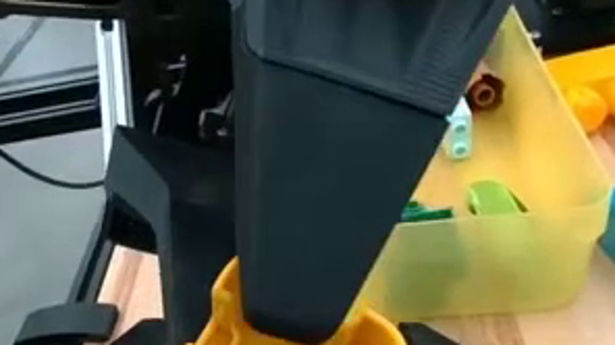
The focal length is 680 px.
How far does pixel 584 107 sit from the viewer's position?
45.7 cm

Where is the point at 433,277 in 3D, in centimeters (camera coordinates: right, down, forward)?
(5.9, 5.0, 32.8)

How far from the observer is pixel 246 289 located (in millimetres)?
86

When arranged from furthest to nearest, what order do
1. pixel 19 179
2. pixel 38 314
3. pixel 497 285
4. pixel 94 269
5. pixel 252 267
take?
pixel 19 179 → pixel 94 269 → pixel 38 314 → pixel 497 285 → pixel 252 267

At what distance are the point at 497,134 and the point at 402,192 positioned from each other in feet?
1.313

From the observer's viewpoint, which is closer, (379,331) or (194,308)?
(379,331)

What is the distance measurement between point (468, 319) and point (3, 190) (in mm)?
2240

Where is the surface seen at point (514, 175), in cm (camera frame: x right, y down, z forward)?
(12.6, 0.3, 43.9)

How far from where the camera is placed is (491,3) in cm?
11.0

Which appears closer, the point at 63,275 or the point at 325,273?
the point at 325,273

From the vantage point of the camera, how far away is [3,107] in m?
0.632

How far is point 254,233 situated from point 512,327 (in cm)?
28.0

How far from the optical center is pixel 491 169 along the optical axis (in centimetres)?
44.7

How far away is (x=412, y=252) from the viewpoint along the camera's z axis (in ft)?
1.041

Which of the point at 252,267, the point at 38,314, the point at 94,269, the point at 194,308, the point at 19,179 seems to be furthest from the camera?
the point at 19,179

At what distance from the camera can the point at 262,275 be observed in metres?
0.086

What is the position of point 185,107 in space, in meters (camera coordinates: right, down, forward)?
(-0.030, -0.016, 0.167)

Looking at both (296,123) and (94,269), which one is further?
(94,269)

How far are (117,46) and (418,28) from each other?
18.04 inches

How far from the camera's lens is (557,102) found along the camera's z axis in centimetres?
37.7

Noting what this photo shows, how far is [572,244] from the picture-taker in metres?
0.314

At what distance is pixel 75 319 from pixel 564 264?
10.14 inches
